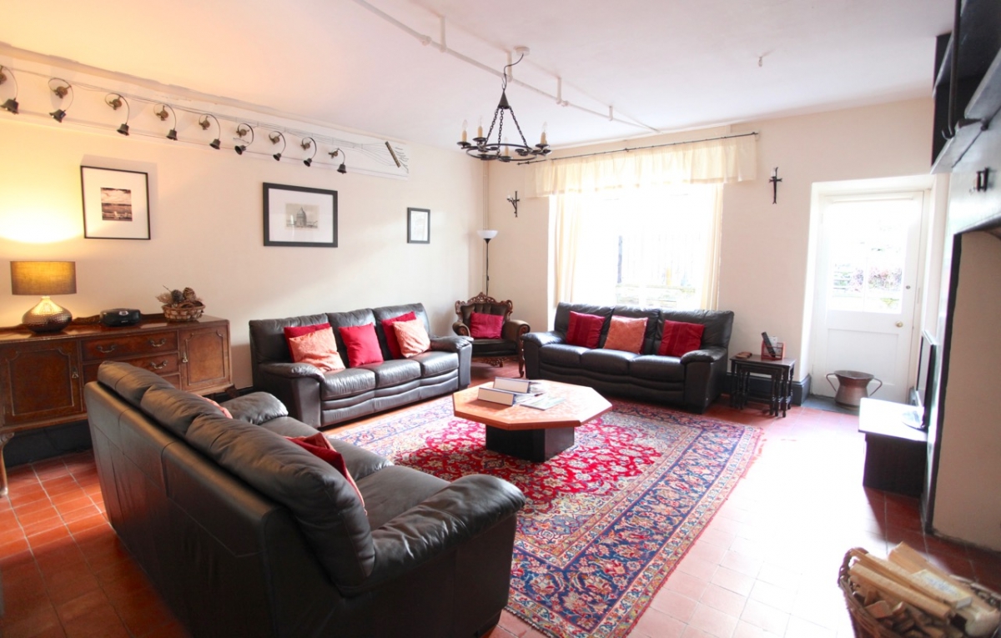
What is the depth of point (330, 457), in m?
1.75
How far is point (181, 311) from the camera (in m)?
3.78
